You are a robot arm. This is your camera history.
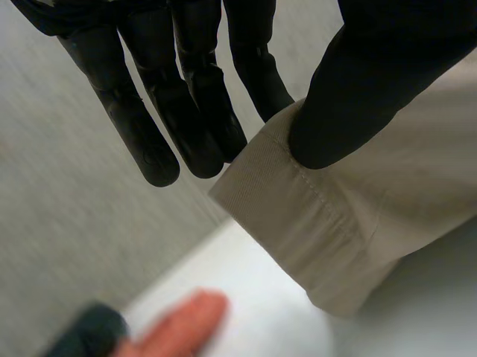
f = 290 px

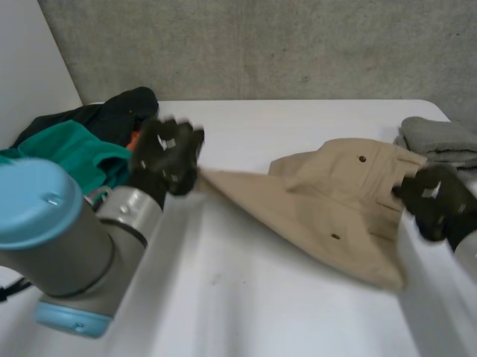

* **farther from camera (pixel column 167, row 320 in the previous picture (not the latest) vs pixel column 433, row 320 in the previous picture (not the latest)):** pixel column 167, row 320 in the previous picture (not the latest)
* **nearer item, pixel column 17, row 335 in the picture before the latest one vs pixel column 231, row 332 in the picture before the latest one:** pixel column 231, row 332 in the picture before the latest one
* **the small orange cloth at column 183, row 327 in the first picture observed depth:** 35 cm
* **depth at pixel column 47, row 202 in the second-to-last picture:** 58 cm
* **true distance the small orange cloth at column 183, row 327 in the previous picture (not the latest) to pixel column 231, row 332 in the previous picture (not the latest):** 6 cm
